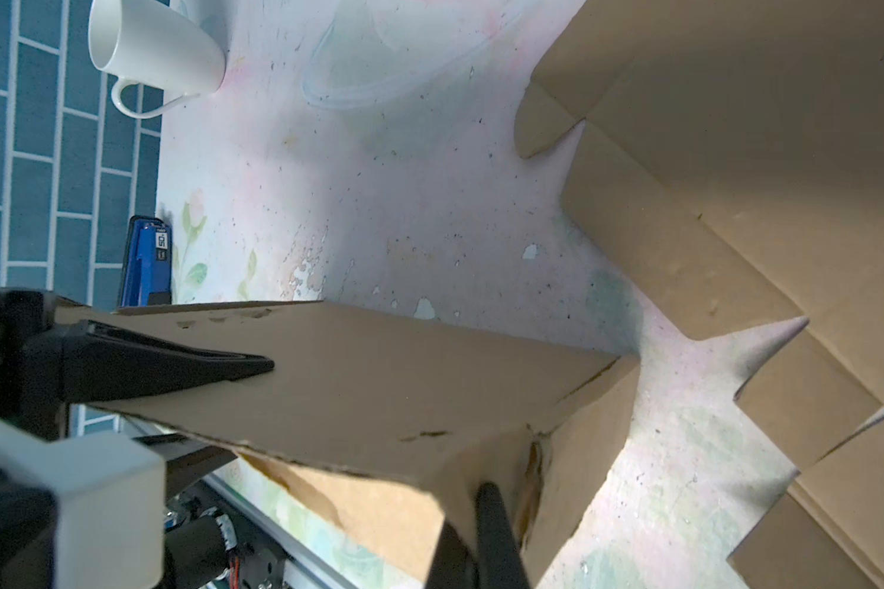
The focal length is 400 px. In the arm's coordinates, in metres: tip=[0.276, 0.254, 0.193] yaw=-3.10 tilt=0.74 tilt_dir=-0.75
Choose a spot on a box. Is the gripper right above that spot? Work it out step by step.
Box: pixel (787, 65)
Spot straight below the gripper: (502, 475)
Error right in the picture ≈ 0.084 m
Error up in the picture ≈ 0.155 m
Picture right, in the arm's axes = (cos(yaw), sin(yaw)) = (cos(-3.10), sin(-3.10)) = (-0.999, -0.042)
Picture up, in the arm's axes = (-sin(yaw), cos(yaw)) = (0.042, -0.999)
Move = error right × picture right + error up × picture up = 0.084 × (-0.999, -0.042) + 0.155 × (0.042, -0.999) = (-0.077, -0.158) m
Goal = tip + move = (0.276, 0.254) + (-0.077, -0.158) = (0.199, 0.096) m
Distance to move = √((-0.077)² + (-0.158)²) = 0.176 m
Lined up (within 0.02 m)? 0.176 ≥ 0.02, so no
